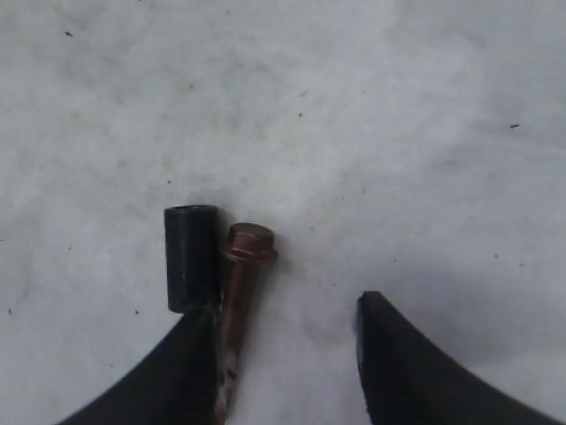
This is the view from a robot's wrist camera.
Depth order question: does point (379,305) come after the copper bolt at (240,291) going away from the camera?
No.
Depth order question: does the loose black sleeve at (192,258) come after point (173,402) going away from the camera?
Yes.
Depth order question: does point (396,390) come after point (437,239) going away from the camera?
No.
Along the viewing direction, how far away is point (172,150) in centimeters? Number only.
14.9
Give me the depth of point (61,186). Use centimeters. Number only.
15.4
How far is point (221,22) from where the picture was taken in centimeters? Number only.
14.5
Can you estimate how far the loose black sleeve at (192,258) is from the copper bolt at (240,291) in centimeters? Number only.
1.9
